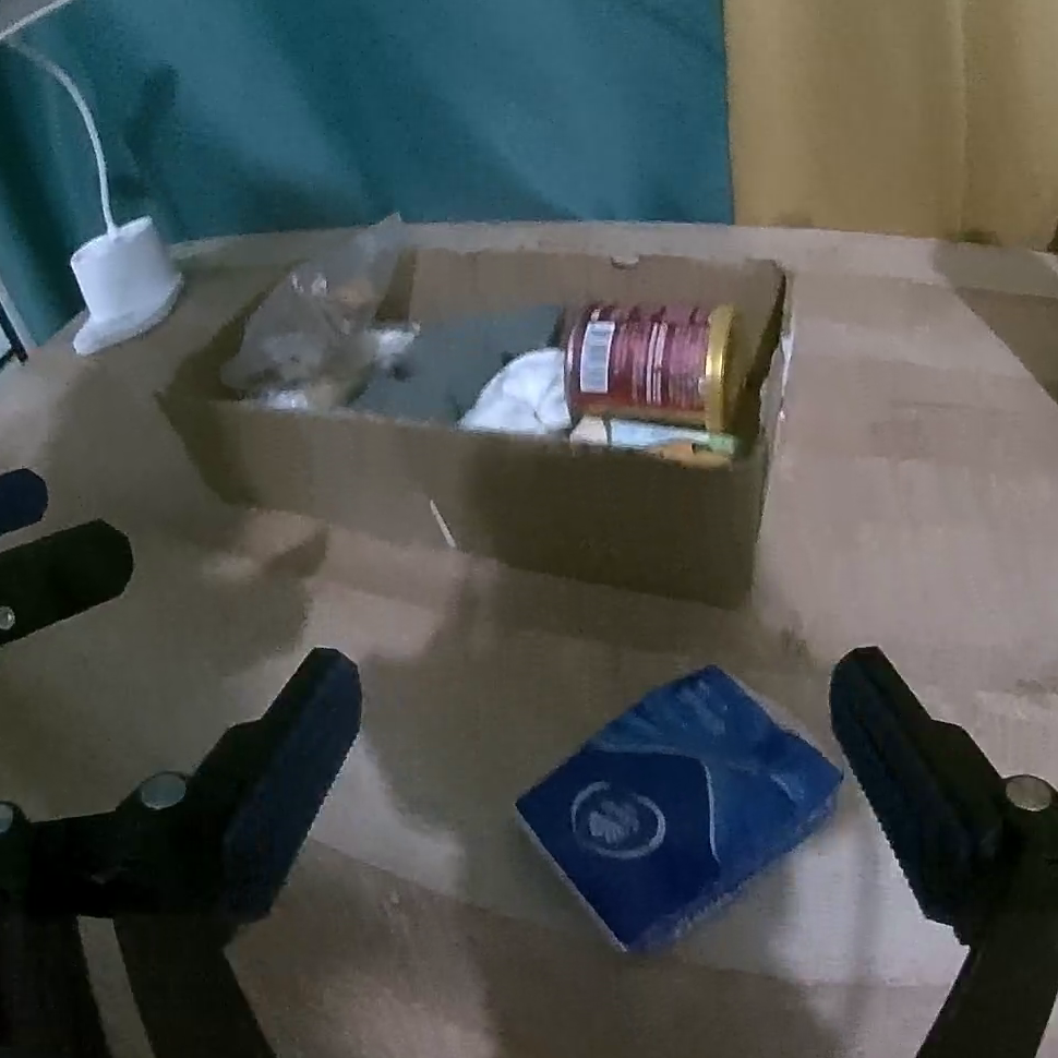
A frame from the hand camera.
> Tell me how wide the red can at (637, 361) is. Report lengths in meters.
The red can at (637, 361): about 0.043 meters.
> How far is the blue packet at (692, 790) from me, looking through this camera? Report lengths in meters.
It's about 0.155 meters away.
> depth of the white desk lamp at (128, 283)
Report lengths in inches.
I'd say 17.5 inches.
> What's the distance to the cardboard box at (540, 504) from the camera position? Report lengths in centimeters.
Approximately 20.7 centimeters.
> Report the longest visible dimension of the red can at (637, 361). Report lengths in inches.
Around 2.4 inches, longest side.
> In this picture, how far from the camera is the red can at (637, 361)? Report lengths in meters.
0.243 meters from the camera.
